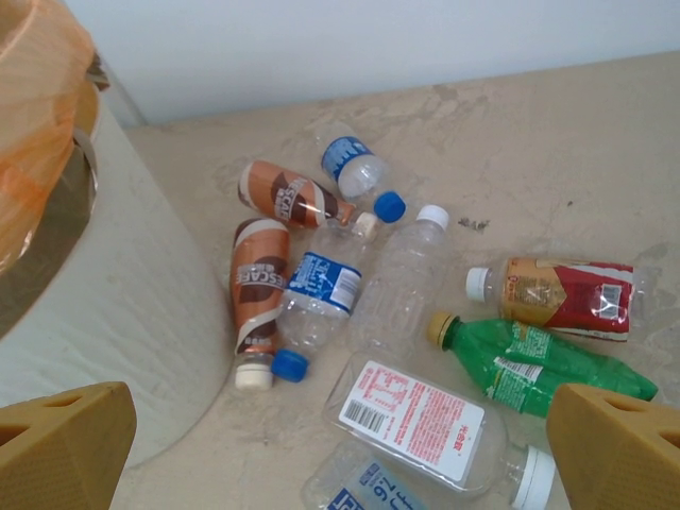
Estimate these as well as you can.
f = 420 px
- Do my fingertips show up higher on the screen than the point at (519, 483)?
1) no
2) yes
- 2
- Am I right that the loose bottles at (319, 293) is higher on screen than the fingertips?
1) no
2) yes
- 2
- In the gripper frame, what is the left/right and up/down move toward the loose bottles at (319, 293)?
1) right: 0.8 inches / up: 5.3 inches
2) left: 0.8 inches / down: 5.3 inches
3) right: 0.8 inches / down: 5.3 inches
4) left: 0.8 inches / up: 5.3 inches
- 2
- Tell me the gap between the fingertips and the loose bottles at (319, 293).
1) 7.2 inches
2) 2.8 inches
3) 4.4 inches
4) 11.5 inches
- 4
